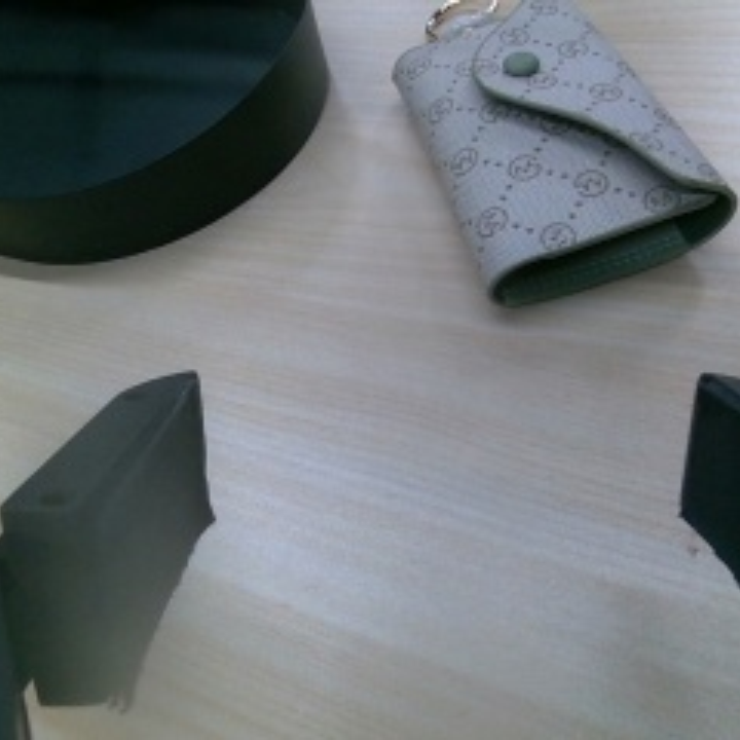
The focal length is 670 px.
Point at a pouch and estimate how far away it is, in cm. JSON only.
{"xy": [556, 146], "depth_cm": 17.8}
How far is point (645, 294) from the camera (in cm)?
17.5
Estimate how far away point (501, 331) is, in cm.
17.7
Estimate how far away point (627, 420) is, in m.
0.157
